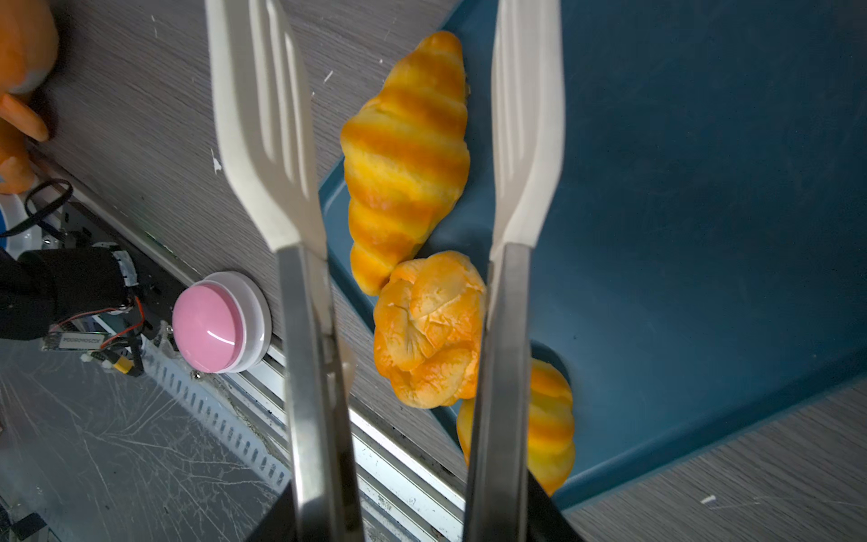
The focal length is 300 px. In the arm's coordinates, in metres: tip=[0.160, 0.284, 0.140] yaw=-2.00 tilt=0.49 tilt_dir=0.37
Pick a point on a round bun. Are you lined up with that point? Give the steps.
Round bun: pixel (429, 329)
Spot straight below the gripper: (462, 352)
Gap right in the image ≈ -0.019 m
Gap up in the image ≈ 0.011 m
Image right, in the arm's axes = (cos(yaw), sin(yaw)) = (cos(-2.00), sin(-2.00)) = (-0.416, -0.909)
Image up, in the arm's axes = (-sin(yaw), cos(yaw)) = (0.909, -0.416)
Move = gap right * image right + gap up * image up = -0.019 * (-0.416, -0.909) + 0.011 * (0.909, -0.416) = (0.018, 0.013) m
Target = tip + move = (0.160, 0.284) + (0.018, 0.013) = (0.178, 0.297) m
Distance to move = sqrt(0.018^2 + 0.013^2) = 0.022 m
Lined up (within 0.02 m)? 0.022 >= 0.02, so no
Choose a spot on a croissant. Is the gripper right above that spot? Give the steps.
Croissant: pixel (405, 159)
Spot straight below the gripper: (462, 352)
Gap right in the image ≈ -0.031 m
Gap up in the image ≈ 0.098 m
Image right, in the arm's axes = (cos(yaw), sin(yaw)) = (cos(-2.00), sin(-2.00)) = (-0.416, -0.909)
Image up, in the arm's axes = (-sin(yaw), cos(yaw)) = (0.909, -0.416)
Move = gap right * image right + gap up * image up = -0.031 * (-0.416, -0.909) + 0.098 * (0.909, -0.416) = (0.102, -0.013) m
Target = tip + move = (0.160, 0.284) + (0.102, -0.013) = (0.262, 0.271) m
Distance to move = sqrt(0.102^2 + (-0.013)^2) = 0.103 m
Lined up (within 0.02 m)? 0.103 >= 0.02, so no
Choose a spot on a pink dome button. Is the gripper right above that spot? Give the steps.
Pink dome button: pixel (211, 323)
Spot straight below the gripper: (462, 352)
Gap right in the image ≈ -0.206 m
Gap up in the image ≈ -0.006 m (measured in the arm's xy plane; from this camera angle, the point appears above the landing spot)
Image right, in the arm's axes = (cos(yaw), sin(yaw)) = (cos(-2.00), sin(-2.00)) = (-0.416, -0.909)
Image up, in the arm's axes = (-sin(yaw), cos(yaw)) = (0.909, -0.416)
Move = gap right * image right + gap up * image up = -0.206 * (-0.416, -0.909) + (-0.006) * (0.909, -0.416) = (0.080, 0.190) m
Target = tip + move = (0.160, 0.284) + (0.080, 0.190) = (0.240, 0.474) m
Distance to move = sqrt(0.080^2 + 0.190^2) = 0.206 m
Lined up (within 0.02 m)? 0.206 >= 0.02, so no
